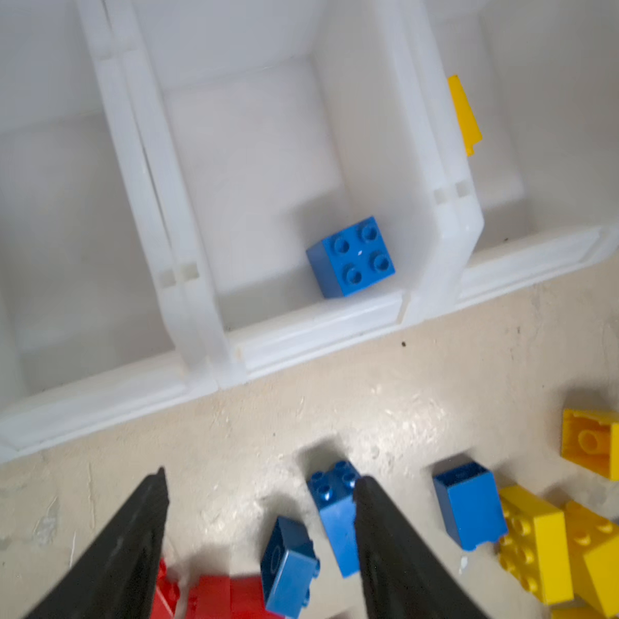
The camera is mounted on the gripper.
- Taking error as where the robot ended minus where it should be, in image x increasing rightward: if it should be at the red lego at (167, 589) but ended at the blue square lego at (466, 488), is the error negative or positive?
= positive
- To make the blue square lego at (466, 488)'s bounding box enclose the blue square brick at (332, 486) as well, do you extend it on the right or left side?
= left
- If someone meant to list the red lego at (167, 589) and the blue square brick at (332, 486) from right to left but mistakenly went left to right, which would they name first, the red lego at (167, 589) or the blue square brick at (332, 486)?
= the red lego
